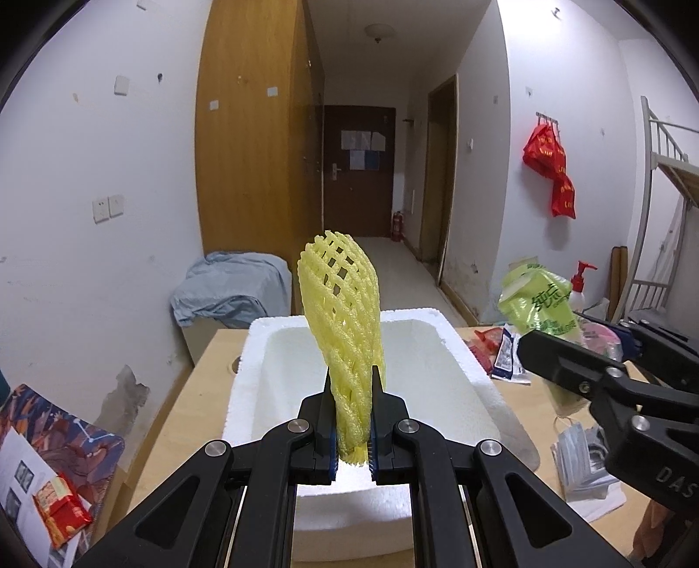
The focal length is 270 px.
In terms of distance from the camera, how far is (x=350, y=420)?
0.282 feet

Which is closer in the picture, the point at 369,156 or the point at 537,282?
the point at 537,282

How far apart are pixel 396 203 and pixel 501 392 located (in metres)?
3.885

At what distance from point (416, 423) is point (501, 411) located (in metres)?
0.100

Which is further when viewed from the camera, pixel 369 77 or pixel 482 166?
pixel 369 77

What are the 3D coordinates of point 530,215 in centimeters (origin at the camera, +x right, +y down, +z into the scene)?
(113.2, -56.6, 136.1)

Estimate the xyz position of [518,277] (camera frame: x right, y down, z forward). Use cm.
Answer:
(9.3, -1.5, 12.8)

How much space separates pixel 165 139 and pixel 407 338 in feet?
4.776

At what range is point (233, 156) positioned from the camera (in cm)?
126.5

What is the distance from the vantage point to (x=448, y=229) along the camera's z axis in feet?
7.463

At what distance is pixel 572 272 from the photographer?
60.99 inches

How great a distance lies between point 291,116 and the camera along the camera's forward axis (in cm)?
123.5

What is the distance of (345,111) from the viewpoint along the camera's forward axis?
3.167 meters

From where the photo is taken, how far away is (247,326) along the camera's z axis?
120.5 cm

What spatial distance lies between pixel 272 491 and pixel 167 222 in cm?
145.6

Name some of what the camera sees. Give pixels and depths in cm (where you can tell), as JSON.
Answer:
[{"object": "white foam box", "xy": [459, 372], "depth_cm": 18.1}, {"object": "yellow foam net sleeve", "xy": [341, 315]}]

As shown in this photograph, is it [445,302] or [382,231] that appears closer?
[445,302]

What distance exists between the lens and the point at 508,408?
0.142 meters
